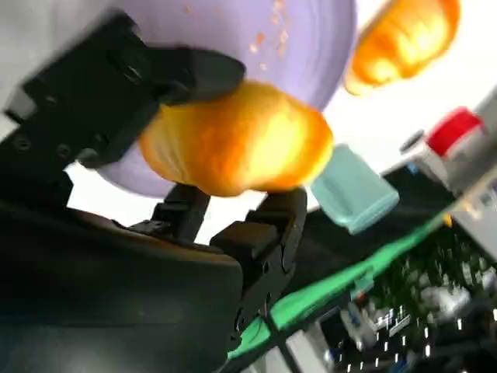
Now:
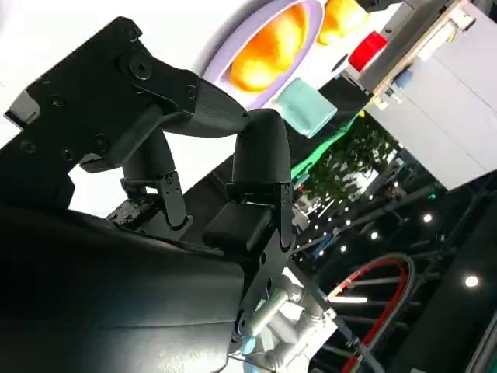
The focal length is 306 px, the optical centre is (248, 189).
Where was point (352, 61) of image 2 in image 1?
[431, 144]
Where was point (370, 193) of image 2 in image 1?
[458, 317]
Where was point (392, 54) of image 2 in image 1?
[489, 155]
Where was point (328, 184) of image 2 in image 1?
[403, 296]
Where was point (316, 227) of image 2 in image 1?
[386, 346]
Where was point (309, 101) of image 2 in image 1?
[353, 177]
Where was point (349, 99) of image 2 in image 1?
[428, 195]
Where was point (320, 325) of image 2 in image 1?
out of view
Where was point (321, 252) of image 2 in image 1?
out of view
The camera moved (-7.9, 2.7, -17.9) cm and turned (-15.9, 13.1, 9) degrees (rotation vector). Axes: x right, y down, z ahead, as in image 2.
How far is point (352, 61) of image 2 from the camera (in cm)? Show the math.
Match in image 1: (431, 144)
Lens distortion: small
Corrected for the turn = (431, 144) rotated by (15.9, -13.1, -9) degrees = (342, 37)
Parallax in y = 37 − 61 = -24 px
Pixels from centre = 37 − 189 = -152 px
Depth = (focal length × move down − pixels from centre × move ahead) / parallax = (306 × 2.7 − (-152) × (-17.9)) / (-24) = (826.2 − 2720.8) / (-24) = -1894.6 / (-24) = 78.9 cm
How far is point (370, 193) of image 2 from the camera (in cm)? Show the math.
Match in image 1: (458, 317)
Lens distortion: small
Corrected for the turn = (458, 317) rotated by (15.9, -13.1, -9) degrees = (368, 194)
Parallax in x = 368 − 370 = -2 px, too small to triangulate
Depth by eye ≈ 443.2 cm
